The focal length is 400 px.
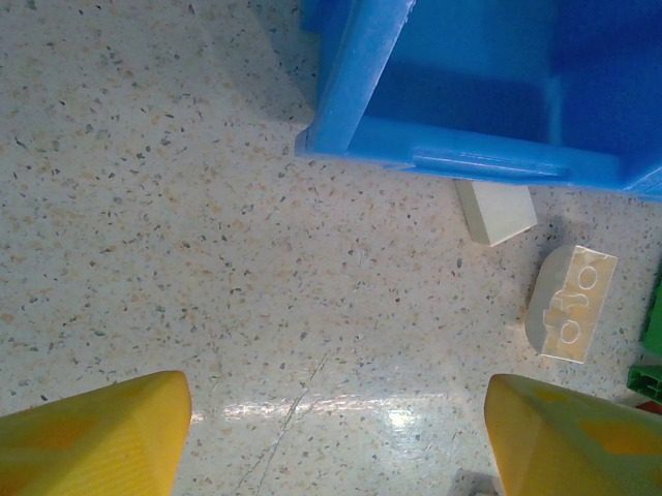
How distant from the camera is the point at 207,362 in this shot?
0.643ft

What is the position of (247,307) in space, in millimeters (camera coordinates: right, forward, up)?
(-41, 197, -29)

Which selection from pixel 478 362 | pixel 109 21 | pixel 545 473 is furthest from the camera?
pixel 478 362

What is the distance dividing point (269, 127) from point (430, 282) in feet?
0.39

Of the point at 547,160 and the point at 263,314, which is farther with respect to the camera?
the point at 263,314

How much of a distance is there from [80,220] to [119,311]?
4.4 centimetres

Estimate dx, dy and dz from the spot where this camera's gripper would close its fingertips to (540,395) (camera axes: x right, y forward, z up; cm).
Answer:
(3.9, -1.6, 0.6)

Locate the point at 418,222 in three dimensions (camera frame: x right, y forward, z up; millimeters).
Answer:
(47, 215, 13)

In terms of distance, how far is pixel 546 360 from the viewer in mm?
252

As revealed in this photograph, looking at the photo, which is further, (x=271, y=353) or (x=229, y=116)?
(x=271, y=353)

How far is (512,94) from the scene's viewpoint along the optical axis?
21.3 cm

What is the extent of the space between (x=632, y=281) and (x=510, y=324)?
3.76 inches

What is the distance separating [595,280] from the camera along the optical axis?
0.23 m

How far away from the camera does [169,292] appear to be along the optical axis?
0.19 meters

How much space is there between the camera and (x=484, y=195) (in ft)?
0.68

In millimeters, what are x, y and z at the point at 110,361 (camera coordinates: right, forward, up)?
(-102, 184, -52)

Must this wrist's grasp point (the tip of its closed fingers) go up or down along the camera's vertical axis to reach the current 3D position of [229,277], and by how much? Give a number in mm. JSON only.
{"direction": "up", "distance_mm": 20}

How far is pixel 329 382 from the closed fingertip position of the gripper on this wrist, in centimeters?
12.8

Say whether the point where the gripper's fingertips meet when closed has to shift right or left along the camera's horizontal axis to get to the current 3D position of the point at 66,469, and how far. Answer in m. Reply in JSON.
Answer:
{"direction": "left", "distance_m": 0.037}

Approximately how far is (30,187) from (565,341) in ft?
0.90

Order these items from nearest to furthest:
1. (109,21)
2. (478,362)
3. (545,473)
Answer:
(545,473)
(109,21)
(478,362)

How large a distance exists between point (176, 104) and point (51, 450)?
0.15m

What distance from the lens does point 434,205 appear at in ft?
0.71

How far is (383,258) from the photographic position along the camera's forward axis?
213 millimetres

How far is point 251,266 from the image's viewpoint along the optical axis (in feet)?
0.64

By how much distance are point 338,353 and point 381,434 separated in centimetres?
5.7

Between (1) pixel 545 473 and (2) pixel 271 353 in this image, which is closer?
(1) pixel 545 473
